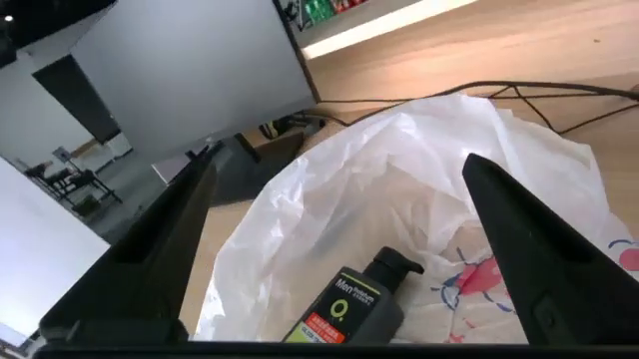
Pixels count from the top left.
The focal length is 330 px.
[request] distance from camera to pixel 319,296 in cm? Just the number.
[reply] 29.9
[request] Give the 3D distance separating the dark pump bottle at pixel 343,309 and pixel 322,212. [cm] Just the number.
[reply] 8.3
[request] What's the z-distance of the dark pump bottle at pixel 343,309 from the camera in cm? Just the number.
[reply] 27.3
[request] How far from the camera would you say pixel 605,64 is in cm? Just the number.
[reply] 34.4
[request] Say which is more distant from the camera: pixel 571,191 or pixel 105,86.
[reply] pixel 105,86
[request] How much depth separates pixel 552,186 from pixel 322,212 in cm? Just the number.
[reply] 7.4
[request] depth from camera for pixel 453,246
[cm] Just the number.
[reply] 29.1
